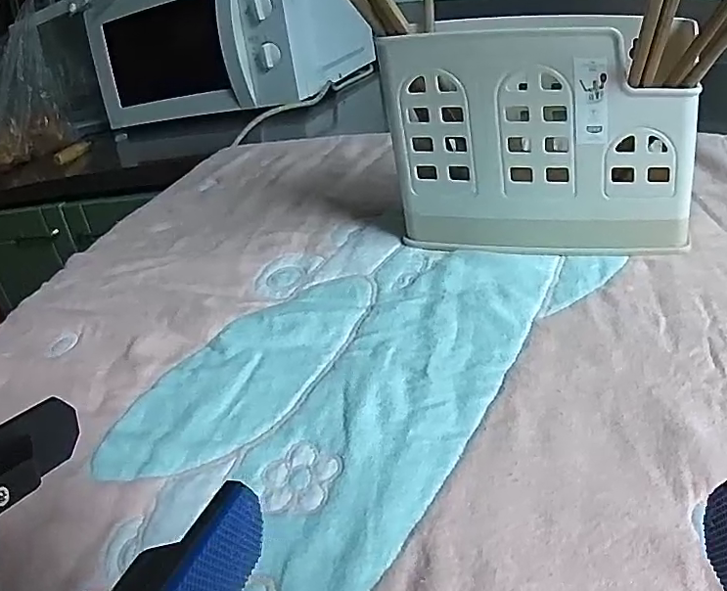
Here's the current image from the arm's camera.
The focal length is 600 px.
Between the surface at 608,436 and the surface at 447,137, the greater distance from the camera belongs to the surface at 447,137.
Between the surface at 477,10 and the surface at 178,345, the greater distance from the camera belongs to the surface at 477,10.
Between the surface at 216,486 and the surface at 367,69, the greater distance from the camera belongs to the surface at 367,69.
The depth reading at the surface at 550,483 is 22.2 cm.
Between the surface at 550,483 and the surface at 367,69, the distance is 98.4 cm.
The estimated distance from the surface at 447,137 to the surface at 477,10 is 81.8 cm.
